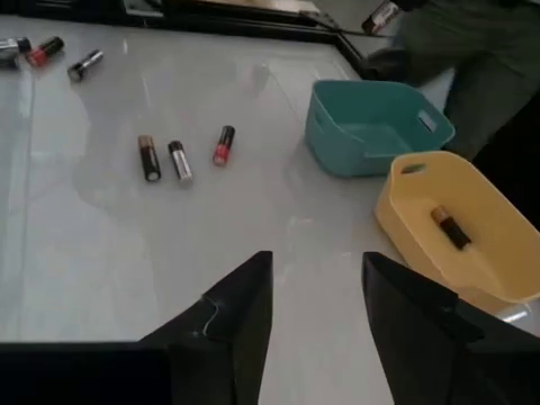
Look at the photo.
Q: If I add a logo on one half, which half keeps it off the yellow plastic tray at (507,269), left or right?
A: left
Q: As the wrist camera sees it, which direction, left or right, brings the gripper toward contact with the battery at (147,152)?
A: left
